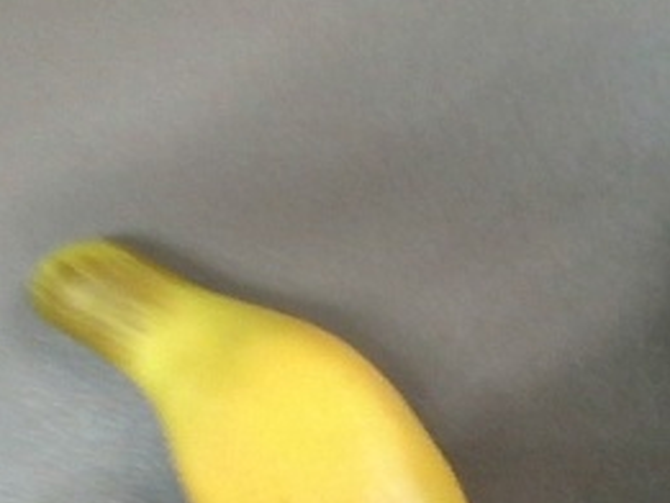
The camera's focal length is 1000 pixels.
In this picture, how far from the camera is point (401, 209)? I'd estimate 6.9 in.
distance from point (619, 263) to point (219, 114)? Somewhere around 2.9 in.
Distance, point (645, 245) to point (165, 160)? I get 3.3 in.
Estimate the distance between the camera and point (165, 160). Roughly 6.9 in from the viewpoint.
